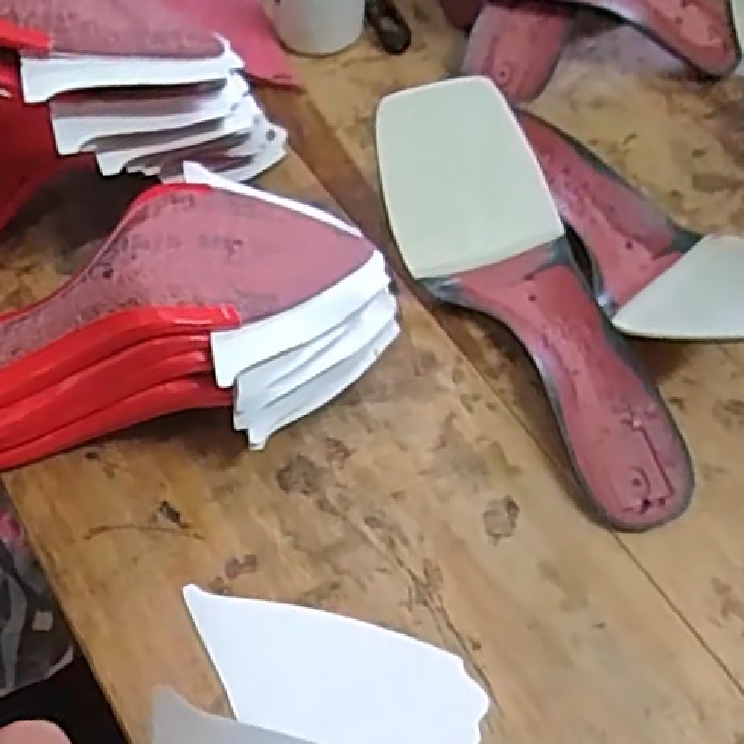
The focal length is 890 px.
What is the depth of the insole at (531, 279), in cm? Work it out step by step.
Edges: (407, 88), (638, 530)
Actual span: about 24.5 cm
Span in pixels = sqrt((638 - 407)^2 + (530 - 88)^2) = 499 px
Depth = focal length * actual span / span in pixels = 890 * 24.5 / 499 = 43.7 cm
